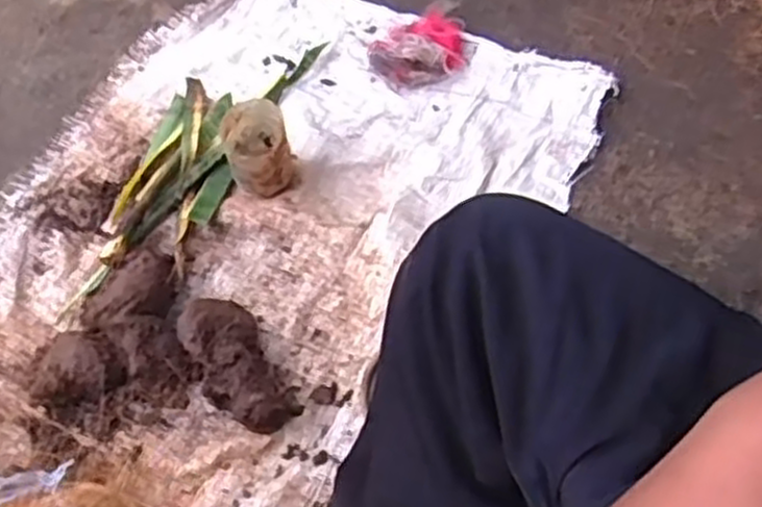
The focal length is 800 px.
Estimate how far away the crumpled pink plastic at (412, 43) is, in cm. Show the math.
Endpoints: (373, 69), (463, 25)
True span ≈ 11.9 cm
Span in the image = √((463 - 373)² + (69 - 25)²) = 100 px
Depth = focal length × true span / span in the image = 800 × 11.9 / 100 = 95.2 cm
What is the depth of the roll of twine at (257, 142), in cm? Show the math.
Endpoints: (242, 101), (273, 197)
True span ≈ 10.7 cm
Span in the image = √((273 - 242)² + (197 - 101)²) = 101 px
Depth = focal length × true span / span in the image = 800 × 10.7 / 101 = 84.8 cm
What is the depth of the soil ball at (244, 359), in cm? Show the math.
Endpoints: (198, 298), (271, 434)
True span ≈ 14.9 cm
Span in the image = √((271 - 198)² + (434 - 298)²) = 154 px
Depth = focal length × true span / span in the image = 800 × 14.9 / 154 = 77.4 cm
